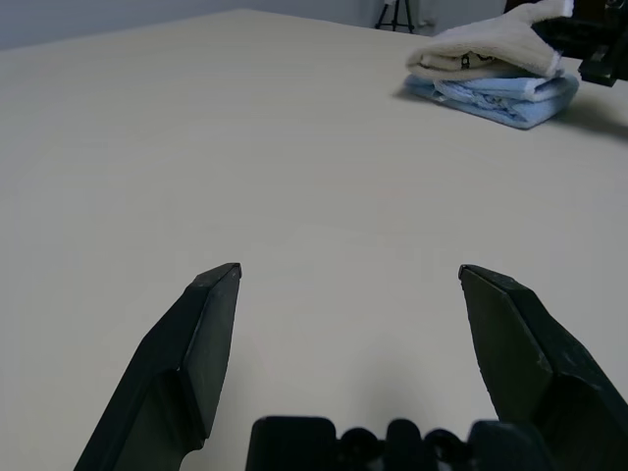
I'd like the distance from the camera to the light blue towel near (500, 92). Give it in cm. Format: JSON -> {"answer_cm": 39.2}
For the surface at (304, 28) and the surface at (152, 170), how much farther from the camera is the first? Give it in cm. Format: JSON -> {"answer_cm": 46.4}
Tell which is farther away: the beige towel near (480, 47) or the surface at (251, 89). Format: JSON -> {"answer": "surface at (251, 89)"}
